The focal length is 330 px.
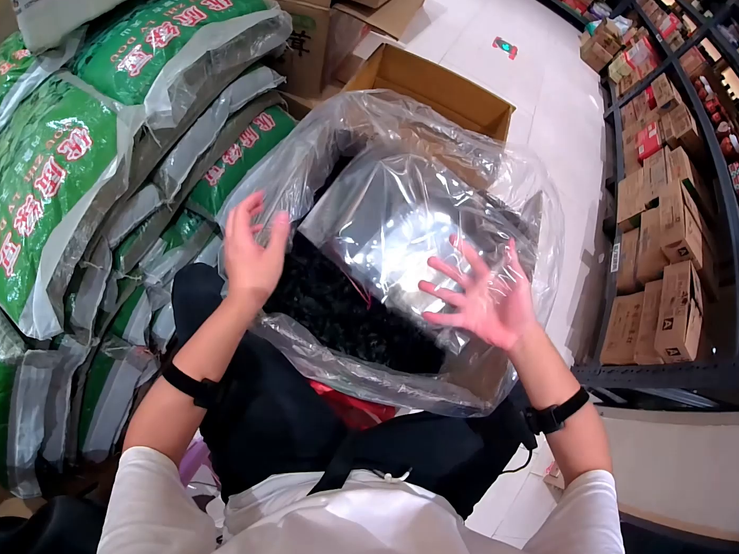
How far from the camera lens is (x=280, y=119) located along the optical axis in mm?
764

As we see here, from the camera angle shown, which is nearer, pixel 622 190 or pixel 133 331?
pixel 133 331

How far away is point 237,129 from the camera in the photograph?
66.3cm

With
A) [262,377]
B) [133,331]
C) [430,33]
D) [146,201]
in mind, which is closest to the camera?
[262,377]

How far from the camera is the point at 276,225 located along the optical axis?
384 mm

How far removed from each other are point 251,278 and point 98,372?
0.584 metres

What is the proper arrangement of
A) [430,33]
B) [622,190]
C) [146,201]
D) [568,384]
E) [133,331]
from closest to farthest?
[568,384], [146,201], [133,331], [622,190], [430,33]

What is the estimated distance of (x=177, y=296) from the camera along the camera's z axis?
1.593 ft

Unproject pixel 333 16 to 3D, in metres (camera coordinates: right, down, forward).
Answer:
(-0.071, -0.589, 0.553)

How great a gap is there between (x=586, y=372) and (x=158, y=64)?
159.3cm

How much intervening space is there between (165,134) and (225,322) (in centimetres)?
37.3

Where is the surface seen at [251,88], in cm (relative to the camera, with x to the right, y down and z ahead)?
(-25.8, -42.3, 60.3)

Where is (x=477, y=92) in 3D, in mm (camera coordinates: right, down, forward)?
(305, -510, 759)

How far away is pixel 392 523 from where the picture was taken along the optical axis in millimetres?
282

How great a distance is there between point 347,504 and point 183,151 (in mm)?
655

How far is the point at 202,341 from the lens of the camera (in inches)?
13.10

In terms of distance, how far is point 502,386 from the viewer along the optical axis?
19.21 inches

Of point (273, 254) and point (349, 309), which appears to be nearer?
point (273, 254)

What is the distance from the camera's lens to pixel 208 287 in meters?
0.508

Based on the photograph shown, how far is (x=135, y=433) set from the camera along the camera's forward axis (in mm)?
261

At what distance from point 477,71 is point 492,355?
1.567m

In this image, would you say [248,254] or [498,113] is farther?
[498,113]

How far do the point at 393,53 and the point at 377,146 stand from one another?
43.2cm
